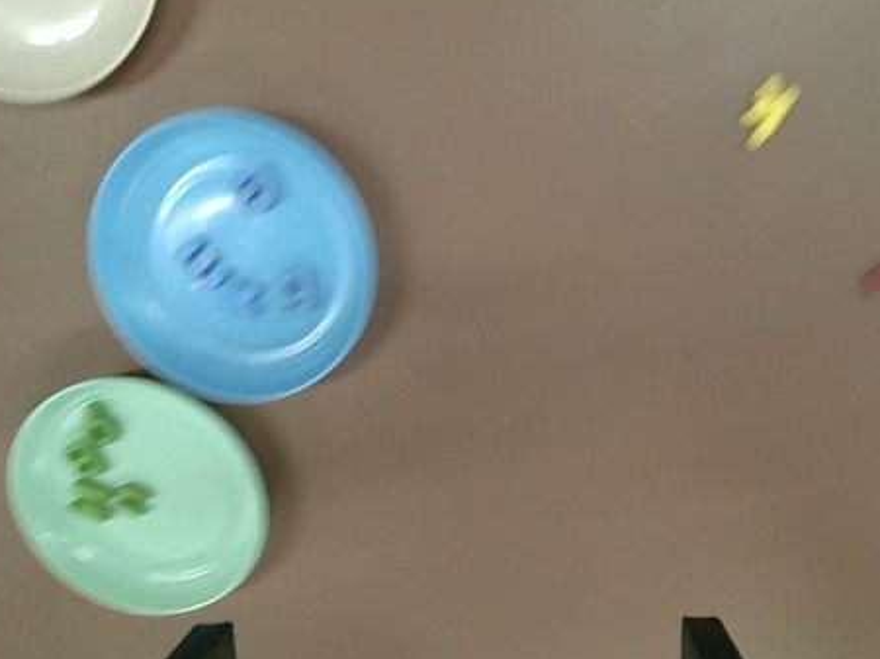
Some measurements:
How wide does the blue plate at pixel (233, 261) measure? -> ~199 millimetres
